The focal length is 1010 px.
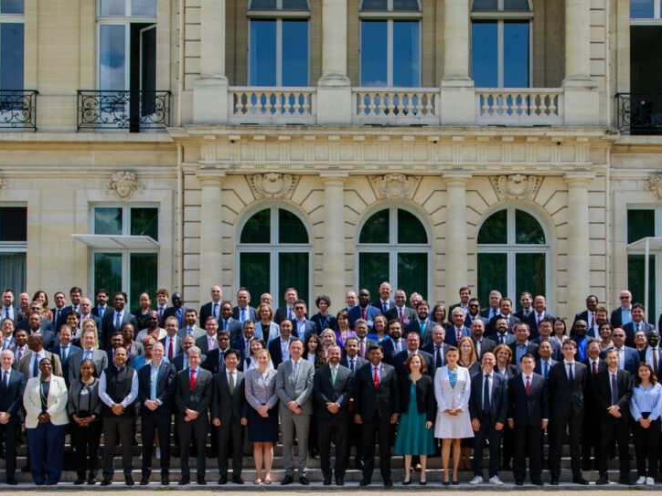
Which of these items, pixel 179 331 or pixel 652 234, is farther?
pixel 652 234

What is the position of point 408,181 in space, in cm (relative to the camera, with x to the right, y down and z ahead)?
(143, -124, 1867)

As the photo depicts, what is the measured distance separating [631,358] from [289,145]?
7601mm

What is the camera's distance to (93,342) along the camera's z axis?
1386 centimetres

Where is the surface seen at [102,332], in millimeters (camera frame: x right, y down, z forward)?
(-3442, 1270, 15299)

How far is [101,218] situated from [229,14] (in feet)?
15.6

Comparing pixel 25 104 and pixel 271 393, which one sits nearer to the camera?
pixel 271 393

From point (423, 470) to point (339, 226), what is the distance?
20.2 ft

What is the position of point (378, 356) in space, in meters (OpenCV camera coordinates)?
(0.62, 1.44, 13.34)

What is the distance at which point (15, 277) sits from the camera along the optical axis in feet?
63.3

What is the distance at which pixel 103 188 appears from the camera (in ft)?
62.5

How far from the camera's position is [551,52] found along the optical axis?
19814 mm

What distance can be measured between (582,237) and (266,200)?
589cm

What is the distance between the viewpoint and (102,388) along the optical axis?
44.2 ft

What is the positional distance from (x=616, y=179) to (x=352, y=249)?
17.0 feet

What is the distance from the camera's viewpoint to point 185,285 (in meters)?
18.6

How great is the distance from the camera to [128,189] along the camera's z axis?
1903cm

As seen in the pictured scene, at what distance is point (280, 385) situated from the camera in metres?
13.5

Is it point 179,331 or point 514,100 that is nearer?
point 179,331

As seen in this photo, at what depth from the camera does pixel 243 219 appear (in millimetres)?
19019

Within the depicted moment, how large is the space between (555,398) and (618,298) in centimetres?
609
